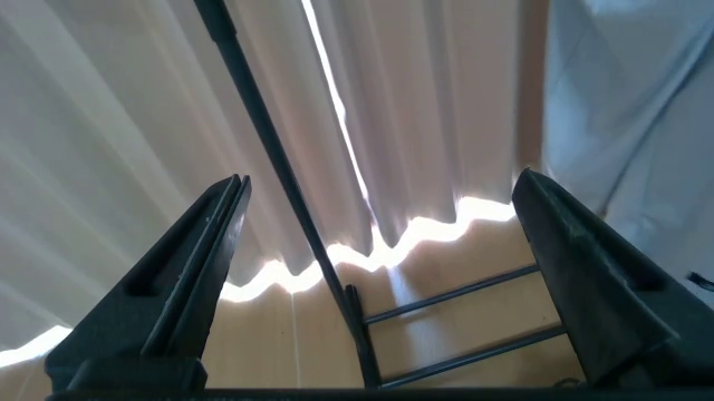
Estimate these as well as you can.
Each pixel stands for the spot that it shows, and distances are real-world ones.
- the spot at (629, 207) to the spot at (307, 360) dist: 0.736 metres.
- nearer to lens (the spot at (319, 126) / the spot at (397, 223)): The spot at (319, 126).
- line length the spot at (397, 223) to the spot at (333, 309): 0.285 metres.
